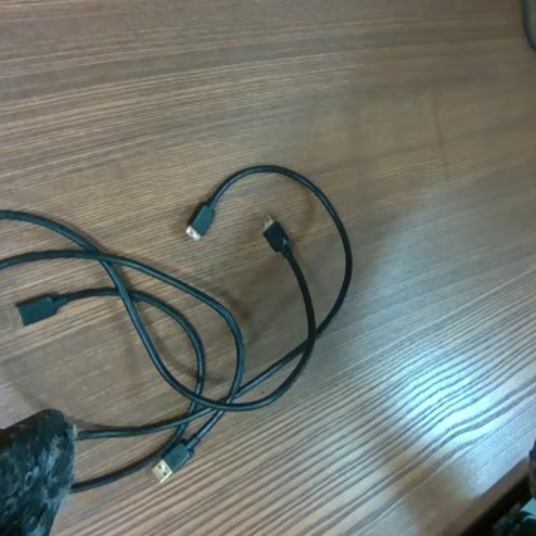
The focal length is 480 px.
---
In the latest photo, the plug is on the left.
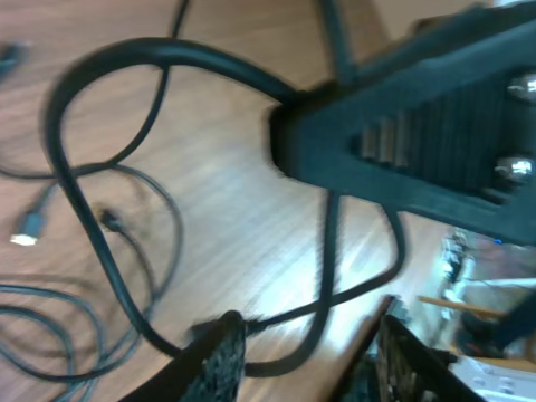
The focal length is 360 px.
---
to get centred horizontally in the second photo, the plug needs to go right.
